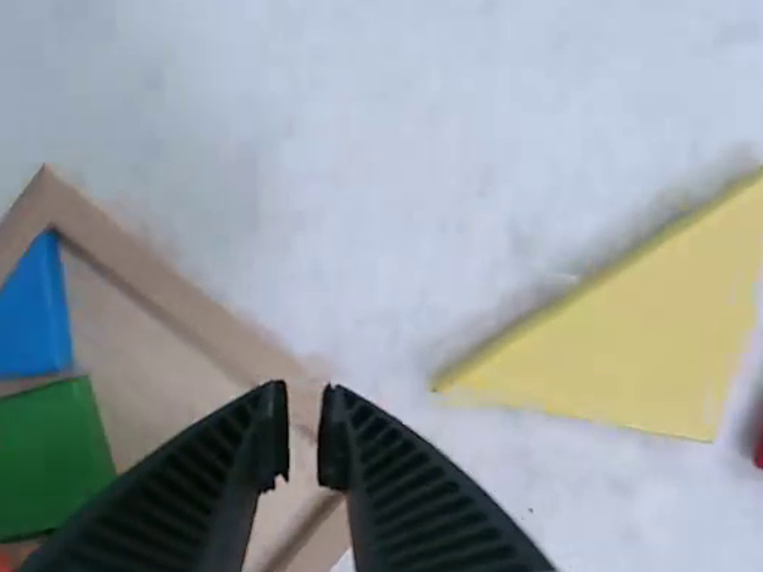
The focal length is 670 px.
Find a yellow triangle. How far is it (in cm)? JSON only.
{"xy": [640, 350], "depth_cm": 17.0}
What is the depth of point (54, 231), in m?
0.178
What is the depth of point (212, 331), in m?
0.182
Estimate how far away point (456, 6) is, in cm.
17.1
